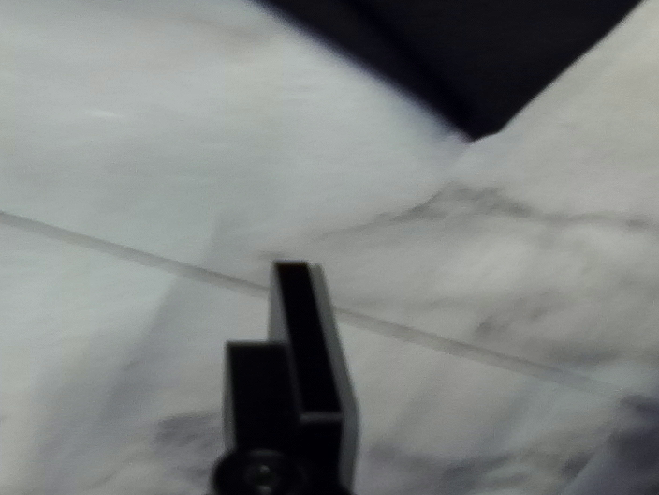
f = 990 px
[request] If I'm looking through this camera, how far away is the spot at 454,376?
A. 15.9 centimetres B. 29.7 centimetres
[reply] B.
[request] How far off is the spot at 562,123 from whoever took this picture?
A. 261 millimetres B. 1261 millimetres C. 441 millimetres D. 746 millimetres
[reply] A.
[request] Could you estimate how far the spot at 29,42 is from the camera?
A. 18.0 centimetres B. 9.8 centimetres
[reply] A.
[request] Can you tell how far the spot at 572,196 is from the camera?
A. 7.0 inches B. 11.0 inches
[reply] B.
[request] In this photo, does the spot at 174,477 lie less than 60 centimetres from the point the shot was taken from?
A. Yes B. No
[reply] A.
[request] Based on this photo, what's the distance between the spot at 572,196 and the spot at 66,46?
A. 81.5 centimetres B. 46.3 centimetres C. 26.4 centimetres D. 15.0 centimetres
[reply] D.
